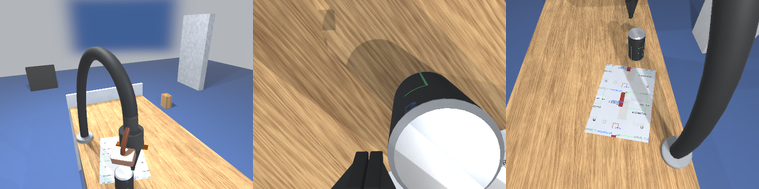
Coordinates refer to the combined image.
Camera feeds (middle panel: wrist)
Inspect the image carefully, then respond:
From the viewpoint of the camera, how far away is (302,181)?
0.924 feet

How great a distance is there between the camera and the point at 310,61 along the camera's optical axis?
246mm

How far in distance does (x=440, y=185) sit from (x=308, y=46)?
0.19 metres

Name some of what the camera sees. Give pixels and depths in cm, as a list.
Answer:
- can (441, 137): 12.3 cm

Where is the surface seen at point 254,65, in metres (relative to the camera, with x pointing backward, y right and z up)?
(-0.252, -0.136, 0.032)

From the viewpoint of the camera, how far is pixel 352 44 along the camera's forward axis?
0.778 feet

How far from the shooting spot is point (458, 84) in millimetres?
236

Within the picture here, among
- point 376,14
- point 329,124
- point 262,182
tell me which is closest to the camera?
point 376,14

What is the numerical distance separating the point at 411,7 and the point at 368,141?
152mm

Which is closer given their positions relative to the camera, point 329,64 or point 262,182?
point 329,64

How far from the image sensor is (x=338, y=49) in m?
0.24

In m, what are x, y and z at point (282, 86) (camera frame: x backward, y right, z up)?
(-0.255, -0.107, 0.009)

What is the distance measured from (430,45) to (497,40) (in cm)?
6.6

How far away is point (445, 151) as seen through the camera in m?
0.12

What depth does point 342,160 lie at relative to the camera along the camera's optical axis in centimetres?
27.0

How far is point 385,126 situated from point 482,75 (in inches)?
4.56

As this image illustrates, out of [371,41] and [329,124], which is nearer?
[371,41]

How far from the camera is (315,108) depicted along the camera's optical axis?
0.845 ft
